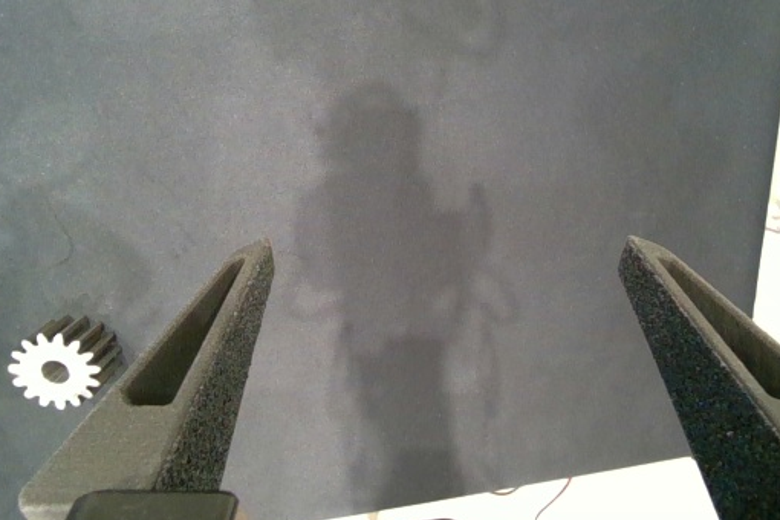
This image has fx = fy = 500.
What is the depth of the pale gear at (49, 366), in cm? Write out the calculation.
True size ≈ 4.6 cm
Opposite edges: (24, 341), (81, 398)
Apparent size = √((81 − 24)² + (398 − 341)²) = 81 px
Depth = focal length × true size ÷ apparent size = 500 × 4.6 ÷ 81 = 28.4 cm
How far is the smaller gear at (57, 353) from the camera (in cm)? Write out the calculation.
True size ≈ 4.8 cm
Opposite edges: (36, 332), (95, 391)
Apparent size = √((95 − 36)² + (391 − 332)²) = 83 px
Depth = focal length × true size ÷ apparent size = 500 × 4.8 ÷ 83 = 28.9 cm
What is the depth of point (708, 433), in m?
0.089
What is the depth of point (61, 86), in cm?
27.4
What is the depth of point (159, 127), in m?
0.285
